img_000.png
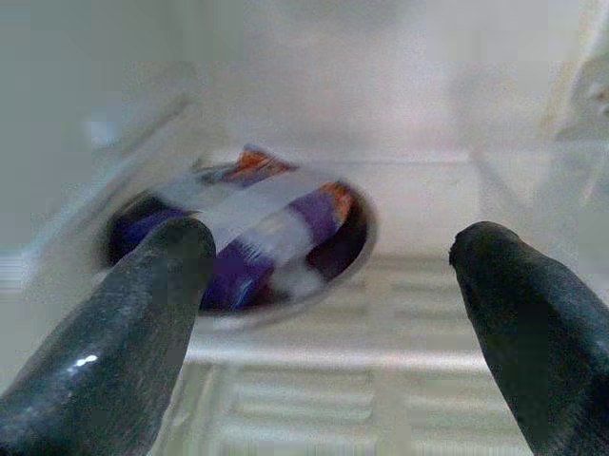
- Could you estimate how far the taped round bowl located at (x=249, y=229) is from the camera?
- 20.8 centimetres
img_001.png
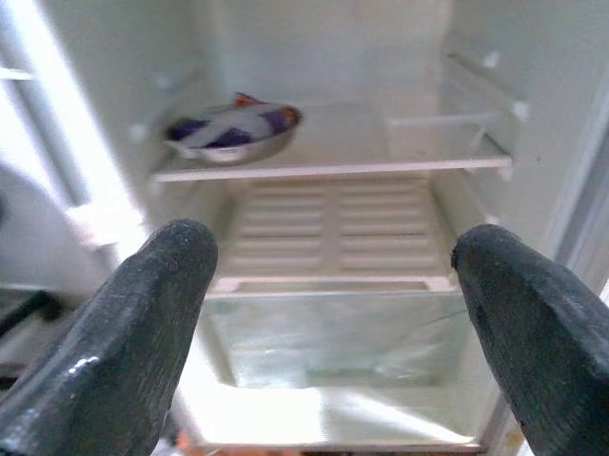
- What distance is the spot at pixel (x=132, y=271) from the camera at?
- 7.0 centimetres
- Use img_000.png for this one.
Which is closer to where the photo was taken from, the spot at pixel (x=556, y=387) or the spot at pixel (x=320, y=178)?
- the spot at pixel (x=556, y=387)
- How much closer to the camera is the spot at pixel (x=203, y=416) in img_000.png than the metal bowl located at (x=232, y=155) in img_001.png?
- 8.1 centimetres
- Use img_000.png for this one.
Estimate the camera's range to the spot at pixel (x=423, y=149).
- 37.2 centimetres
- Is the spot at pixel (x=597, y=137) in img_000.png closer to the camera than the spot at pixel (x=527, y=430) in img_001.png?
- no
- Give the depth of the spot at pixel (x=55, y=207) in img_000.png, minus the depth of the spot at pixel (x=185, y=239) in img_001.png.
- 10.0 centimetres
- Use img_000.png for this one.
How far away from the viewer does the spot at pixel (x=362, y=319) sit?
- 38.9 centimetres
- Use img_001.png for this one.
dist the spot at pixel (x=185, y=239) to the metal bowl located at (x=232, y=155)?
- 32.8 centimetres
